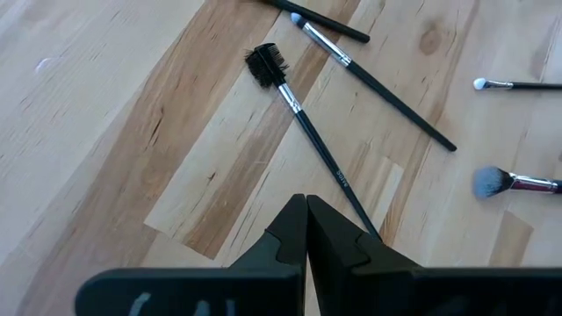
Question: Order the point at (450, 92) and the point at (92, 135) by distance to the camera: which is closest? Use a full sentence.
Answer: Out of the point at (450, 92) and the point at (92, 135), closest to the camera is the point at (92, 135).

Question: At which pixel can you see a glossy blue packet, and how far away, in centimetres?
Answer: I can't answer that: there isn't a glossy blue packet in the photo.

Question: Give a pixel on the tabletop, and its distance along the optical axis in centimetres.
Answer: (106, 132), 15 cm

